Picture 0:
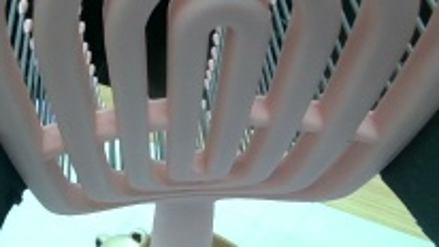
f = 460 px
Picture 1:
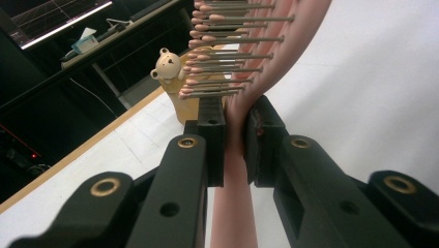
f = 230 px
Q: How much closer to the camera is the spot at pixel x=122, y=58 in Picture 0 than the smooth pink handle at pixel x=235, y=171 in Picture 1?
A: 3 cm
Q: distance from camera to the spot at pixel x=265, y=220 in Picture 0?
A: About 39 cm
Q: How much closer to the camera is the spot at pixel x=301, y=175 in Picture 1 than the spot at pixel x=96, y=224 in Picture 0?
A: 33 cm
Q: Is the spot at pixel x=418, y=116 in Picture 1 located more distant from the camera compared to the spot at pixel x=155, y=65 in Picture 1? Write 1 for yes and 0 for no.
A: 0
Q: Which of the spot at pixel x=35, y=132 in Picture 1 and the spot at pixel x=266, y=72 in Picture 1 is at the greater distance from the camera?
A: The spot at pixel x=35, y=132 in Picture 1
